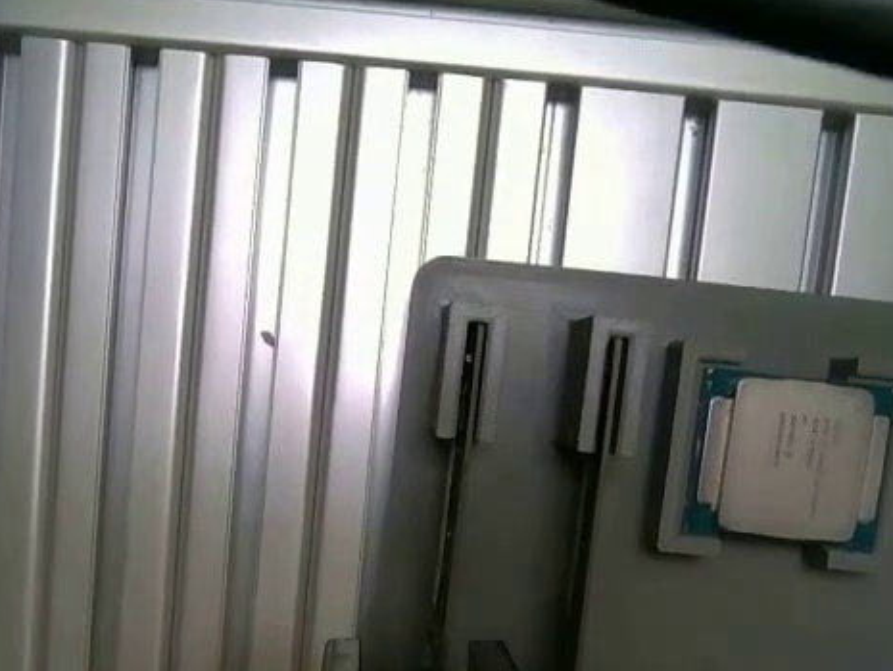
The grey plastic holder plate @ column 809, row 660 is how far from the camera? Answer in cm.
Approximately 21.8 cm.

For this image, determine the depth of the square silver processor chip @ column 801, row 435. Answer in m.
Approximately 0.199 m.

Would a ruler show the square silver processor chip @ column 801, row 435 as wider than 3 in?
Nope.

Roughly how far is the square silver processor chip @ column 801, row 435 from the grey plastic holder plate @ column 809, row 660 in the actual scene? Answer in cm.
Approximately 6.9 cm.

